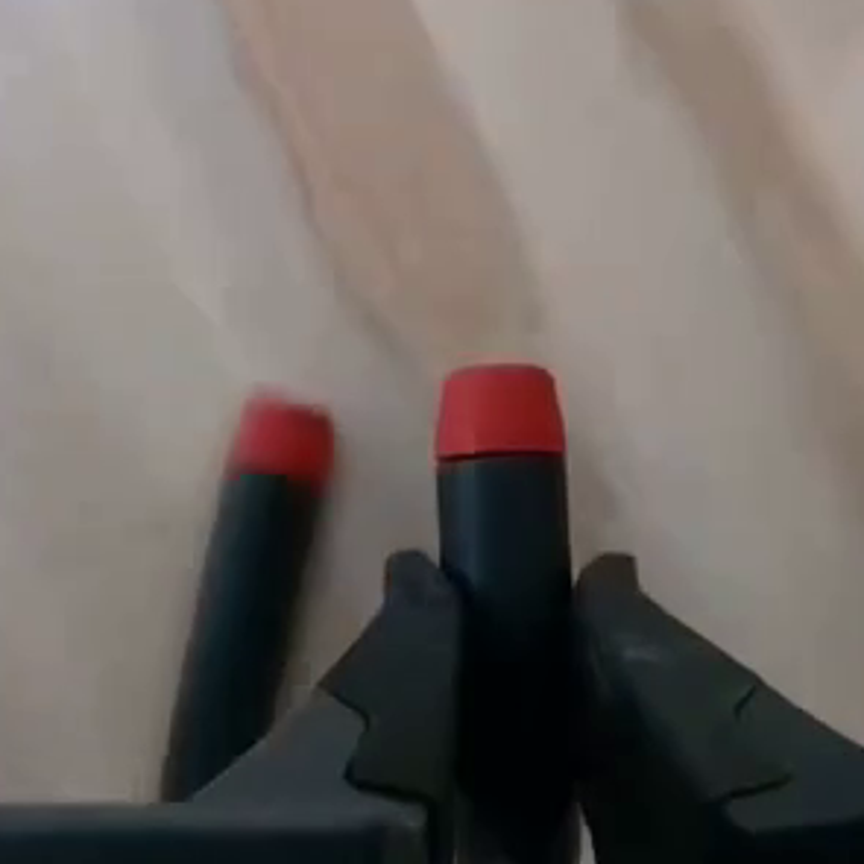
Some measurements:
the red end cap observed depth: 10.2 cm
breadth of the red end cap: 1.3 cm
